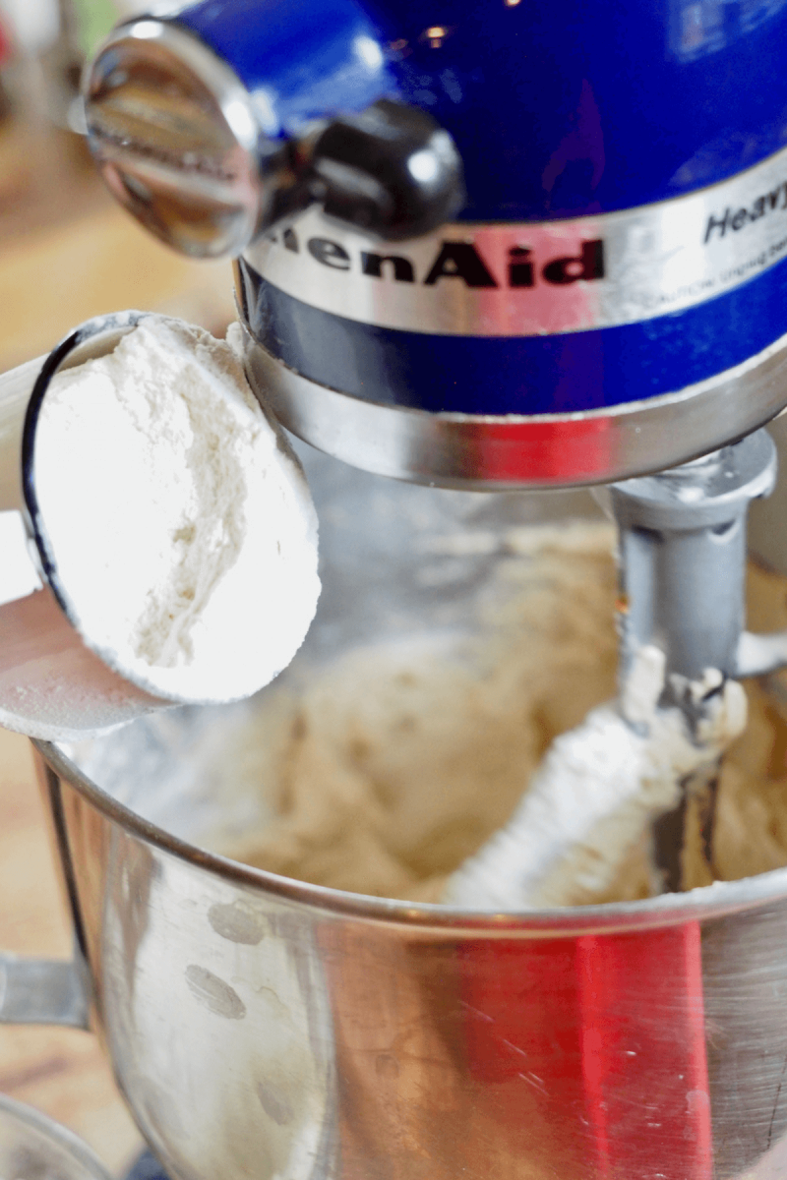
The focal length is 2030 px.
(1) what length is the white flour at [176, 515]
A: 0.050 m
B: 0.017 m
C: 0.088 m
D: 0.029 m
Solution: C
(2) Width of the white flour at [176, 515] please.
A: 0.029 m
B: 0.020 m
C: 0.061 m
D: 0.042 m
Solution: C
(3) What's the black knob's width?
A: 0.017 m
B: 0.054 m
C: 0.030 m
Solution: C
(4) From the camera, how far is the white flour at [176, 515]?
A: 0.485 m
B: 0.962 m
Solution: A
